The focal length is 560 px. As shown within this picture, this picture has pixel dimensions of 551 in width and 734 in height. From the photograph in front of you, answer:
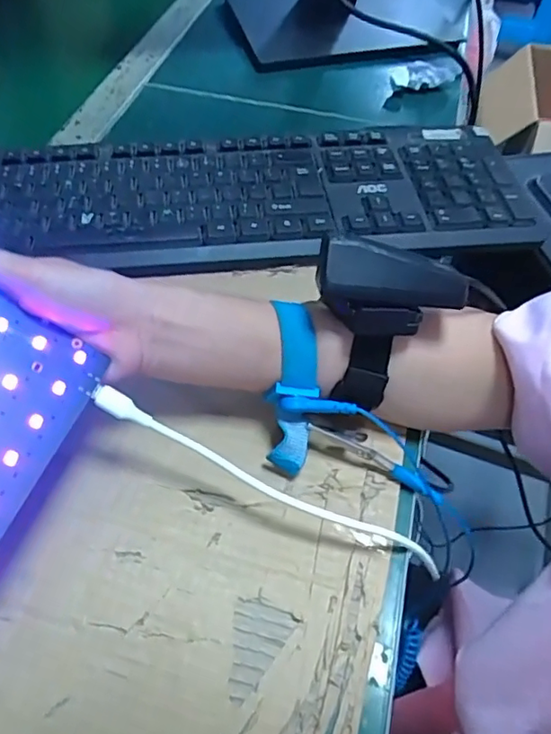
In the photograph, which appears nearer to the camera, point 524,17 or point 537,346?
point 537,346

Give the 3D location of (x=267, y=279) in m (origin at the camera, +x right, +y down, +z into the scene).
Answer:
(-0.006, -0.063, 0.396)

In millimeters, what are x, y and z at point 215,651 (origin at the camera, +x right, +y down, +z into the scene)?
(-28, 126, 257)

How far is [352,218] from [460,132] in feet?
0.480

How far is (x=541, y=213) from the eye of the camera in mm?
614

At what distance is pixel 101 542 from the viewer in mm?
278

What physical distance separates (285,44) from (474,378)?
1.727 feet

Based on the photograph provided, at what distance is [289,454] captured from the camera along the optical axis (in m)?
0.300

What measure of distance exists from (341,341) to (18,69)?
3.441 ft

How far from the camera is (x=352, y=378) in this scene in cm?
29.8

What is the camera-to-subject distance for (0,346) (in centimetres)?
24.9

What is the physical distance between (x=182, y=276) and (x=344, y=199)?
0.447 ft

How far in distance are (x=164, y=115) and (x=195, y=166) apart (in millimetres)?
122

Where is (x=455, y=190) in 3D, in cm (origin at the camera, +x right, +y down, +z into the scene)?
(13.4, -13.5, 43.0)

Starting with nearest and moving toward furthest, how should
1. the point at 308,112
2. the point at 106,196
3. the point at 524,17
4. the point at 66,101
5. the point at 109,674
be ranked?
1. the point at 109,674
2. the point at 106,196
3. the point at 308,112
4. the point at 66,101
5. the point at 524,17

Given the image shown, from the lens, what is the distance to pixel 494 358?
30.3 centimetres

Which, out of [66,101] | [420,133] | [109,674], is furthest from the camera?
[66,101]

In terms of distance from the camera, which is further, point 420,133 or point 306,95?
point 306,95

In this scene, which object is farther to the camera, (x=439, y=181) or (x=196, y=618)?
(x=439, y=181)

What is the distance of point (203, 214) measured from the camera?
0.399m

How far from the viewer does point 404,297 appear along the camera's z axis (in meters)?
0.276

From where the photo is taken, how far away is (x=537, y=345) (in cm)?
28.1

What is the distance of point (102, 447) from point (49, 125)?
107.2 centimetres
